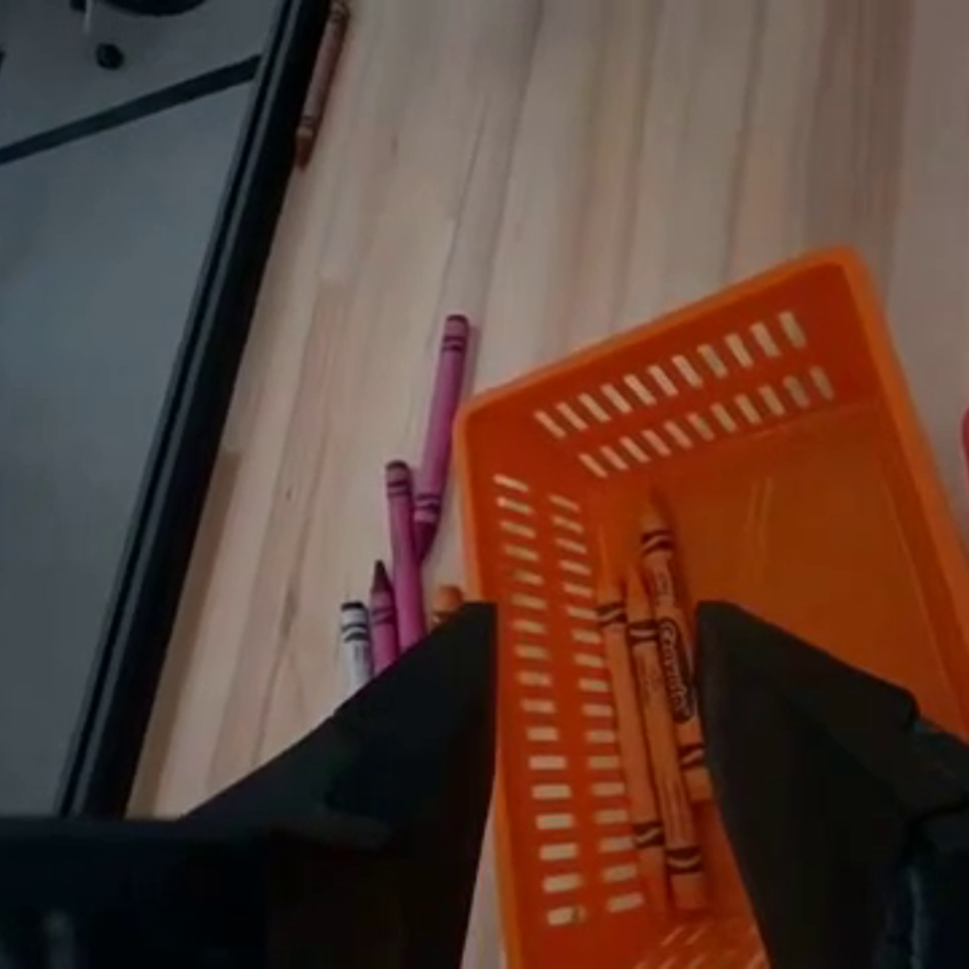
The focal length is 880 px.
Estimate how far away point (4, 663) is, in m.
1.829
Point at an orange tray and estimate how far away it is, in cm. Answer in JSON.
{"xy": [733, 413], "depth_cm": 24.1}
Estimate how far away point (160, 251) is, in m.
2.001
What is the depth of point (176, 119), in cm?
214.7
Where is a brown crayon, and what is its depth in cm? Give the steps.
Location: (655, 534)
Edge pixels: (646, 502), (706, 800)
Size in the image = sqrt((706 - 646)**2 + (800 - 502)**2) = 304 px
Physical size ~ 8.5 cm
Distance = focal length * physical size / size in the image = 880 * 8.5 / 304 = 24.6 cm
